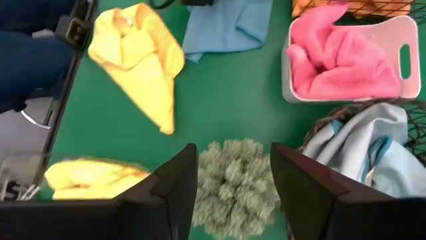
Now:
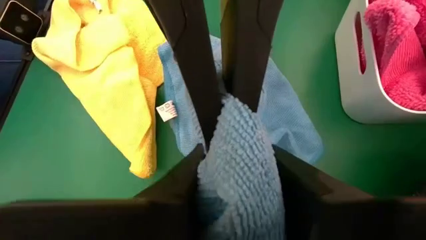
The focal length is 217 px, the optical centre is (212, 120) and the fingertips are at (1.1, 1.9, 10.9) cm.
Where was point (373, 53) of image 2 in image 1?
[290, 71]
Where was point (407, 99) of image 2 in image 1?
[302, 94]
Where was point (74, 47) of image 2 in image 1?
[119, 53]
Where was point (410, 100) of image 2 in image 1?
[303, 94]
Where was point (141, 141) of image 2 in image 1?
[166, 114]
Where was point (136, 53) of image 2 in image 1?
[158, 56]
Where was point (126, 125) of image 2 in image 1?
[156, 104]
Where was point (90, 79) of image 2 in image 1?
[131, 74]
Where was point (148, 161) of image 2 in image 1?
[171, 126]
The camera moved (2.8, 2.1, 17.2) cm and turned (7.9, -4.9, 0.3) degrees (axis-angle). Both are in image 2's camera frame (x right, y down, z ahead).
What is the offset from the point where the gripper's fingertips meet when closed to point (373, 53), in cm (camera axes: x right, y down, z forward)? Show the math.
Match in image 1: (290, 71)
Lens distortion: small
With the camera's turn undone = (290, 71) rotated by (-7.9, 4.9, -0.3) degrees = (310, 100)
Disparity in x = 310 − 373 = -63 px
Pixels from centre = 310 − 212 = 98 px
Depth = (focal length × move right − pixels from centre × move ahead) ÷ disparity = (217 × 2.8 − 98 × 17.2) ÷ (-63) = (607.6 − 1685.6) ÷ (-63) = -1078 ÷ (-63) = 17.1 cm
Right of the camera ≈ 12.9 cm
Down from the camera ≈ -5.3 cm
From the fingertips = (right, down, depth) − fingertips = (12.9, -5.3, 17.1) − (1.1, 1.9, 10.9) = (11.8, -7.2, 6.2) cm
Between the fingers? no
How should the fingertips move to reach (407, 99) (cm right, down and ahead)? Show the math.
Match in image 1: (302, 94)
Lens distortion: small
With the camera's turn undone = (302, 94) rotated by (-7.9, 4.9, -0.3) degrees = (324, 123)
Disparity in x = 324 − 407 = -83 px
Pixels from centre = 324 − 212 = 112 px
Depth = (focal length × move right − pixels from centre × move ahead) ÷ disparity = (217 × 2.8 − 112 × 17.2) ÷ (-83) = (607.6 − 1926.4) ÷ (-83) = -1318.8 ÷ (-83) = 15.9 cm
Right of the camera ≈ 14.5 cm
Down from the camera ≈ -1.5 cm
From the fingertips = (right, down, depth) − fingertips = (14.5, -1.5, 15.9) − (1.1, 1.9, 10.9) = (13.4, -3.4, 5.0) cm
Between the fingers? no
